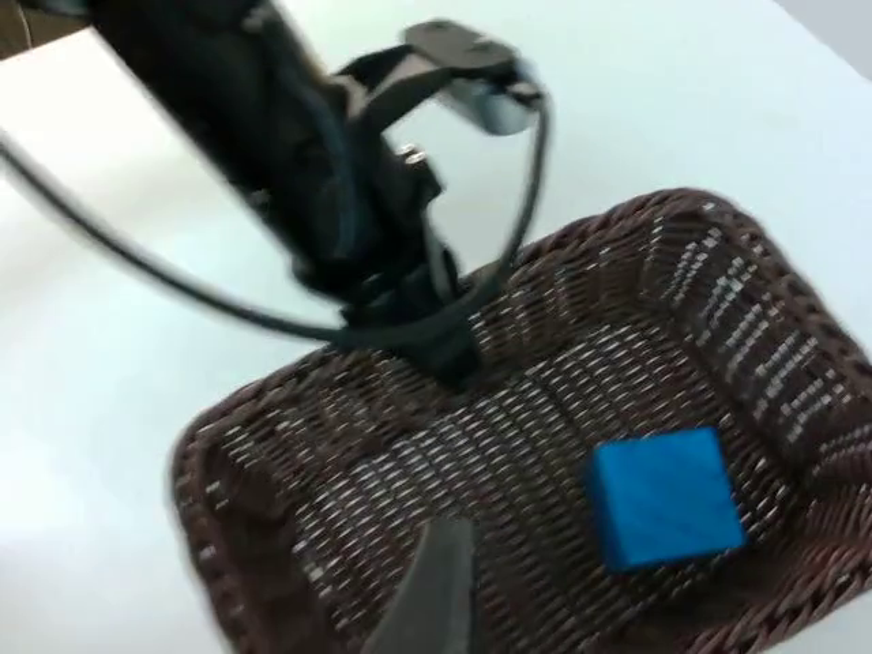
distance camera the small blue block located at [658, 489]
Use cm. about 39.0 centimeters
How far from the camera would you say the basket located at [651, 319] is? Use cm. about 49.3 centimeters
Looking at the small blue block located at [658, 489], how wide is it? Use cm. about 6.6 centimeters
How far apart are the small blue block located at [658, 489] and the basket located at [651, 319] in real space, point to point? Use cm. about 13.5 centimeters
